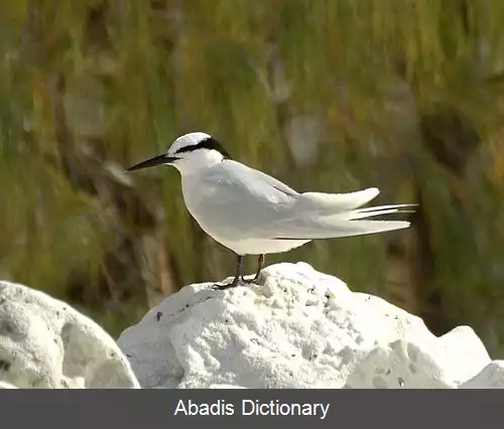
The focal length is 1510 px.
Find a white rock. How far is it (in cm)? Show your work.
Location: (293, 338)
Edges: (124, 332), (484, 347)
Apparent span = √((484 − 124)² + (347 − 332)²) = 360 px
True span ≈ 43.0 cm
Distance = focal length × true span ÷ apparent span = 1510 × 43.0 ÷ 360 = 180.4 cm
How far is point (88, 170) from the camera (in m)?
2.341
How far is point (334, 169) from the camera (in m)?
2.296
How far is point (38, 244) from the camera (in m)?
2.213
